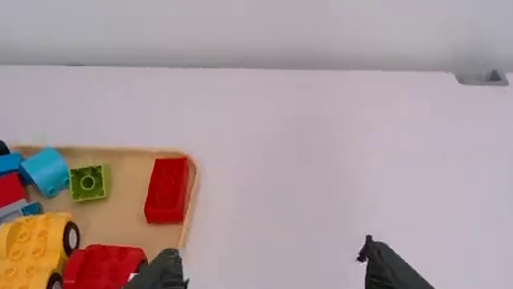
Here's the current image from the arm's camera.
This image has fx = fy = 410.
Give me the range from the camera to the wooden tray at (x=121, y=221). Approx. 0.376 m
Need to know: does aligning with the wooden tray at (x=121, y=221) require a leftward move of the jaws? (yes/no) Yes
